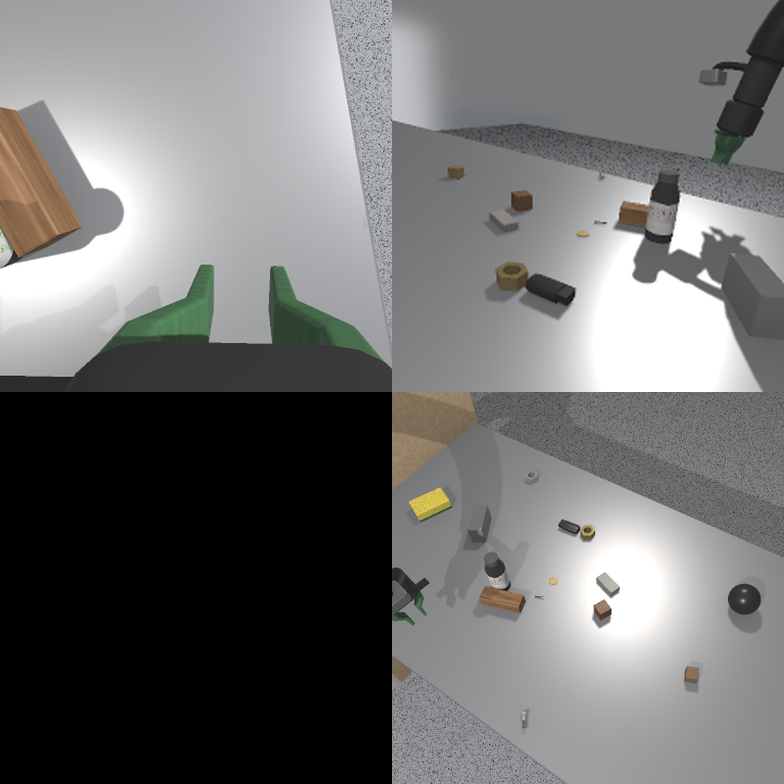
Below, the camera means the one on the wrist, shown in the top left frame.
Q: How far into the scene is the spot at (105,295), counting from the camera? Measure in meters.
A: Roughly 0.265m
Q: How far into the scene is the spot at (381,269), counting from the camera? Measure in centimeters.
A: Roughly 87.1cm
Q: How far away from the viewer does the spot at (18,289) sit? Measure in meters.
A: Roughly 0.280m
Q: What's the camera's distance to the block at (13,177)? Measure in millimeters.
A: Roughly 238mm
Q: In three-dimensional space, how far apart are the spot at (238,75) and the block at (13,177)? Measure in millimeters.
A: Roughly 157mm
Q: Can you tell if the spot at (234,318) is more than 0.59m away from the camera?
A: No
